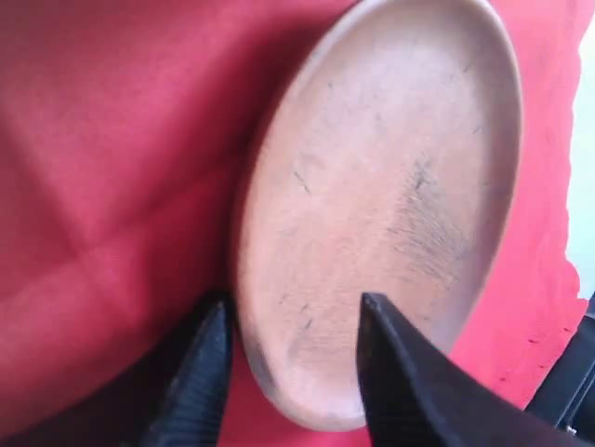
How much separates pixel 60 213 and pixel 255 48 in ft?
0.195

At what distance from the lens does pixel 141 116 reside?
10.1 cm

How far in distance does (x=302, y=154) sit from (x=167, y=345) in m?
0.056

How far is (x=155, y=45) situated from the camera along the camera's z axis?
0.324 ft

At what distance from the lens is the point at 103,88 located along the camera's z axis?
94 mm

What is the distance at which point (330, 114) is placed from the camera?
0.392 ft

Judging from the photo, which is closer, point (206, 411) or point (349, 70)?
point (206, 411)

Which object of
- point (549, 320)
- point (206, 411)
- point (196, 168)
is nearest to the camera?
point (206, 411)

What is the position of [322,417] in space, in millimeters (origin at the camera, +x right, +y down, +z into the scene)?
(8, 67, 145)

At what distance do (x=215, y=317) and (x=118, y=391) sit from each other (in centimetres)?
3.0

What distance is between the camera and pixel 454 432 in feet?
0.204

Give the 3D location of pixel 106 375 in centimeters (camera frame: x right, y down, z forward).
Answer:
(-4.5, 4.1, 11.0)

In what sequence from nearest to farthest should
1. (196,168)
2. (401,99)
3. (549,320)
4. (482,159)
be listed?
1. (196,168)
2. (401,99)
3. (482,159)
4. (549,320)

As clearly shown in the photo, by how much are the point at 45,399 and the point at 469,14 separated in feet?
0.481

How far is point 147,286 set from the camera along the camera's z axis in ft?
0.367

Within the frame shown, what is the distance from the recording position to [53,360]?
101 mm

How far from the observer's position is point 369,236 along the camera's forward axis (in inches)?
5.74

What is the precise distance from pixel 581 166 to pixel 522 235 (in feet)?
0.268

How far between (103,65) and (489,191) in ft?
0.503

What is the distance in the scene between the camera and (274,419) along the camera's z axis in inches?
6.14

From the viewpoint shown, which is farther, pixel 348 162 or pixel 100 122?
pixel 348 162

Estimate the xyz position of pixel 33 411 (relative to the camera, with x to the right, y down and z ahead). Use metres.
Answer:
(-0.057, 0.045, 0.101)

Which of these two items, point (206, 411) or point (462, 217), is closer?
point (206, 411)
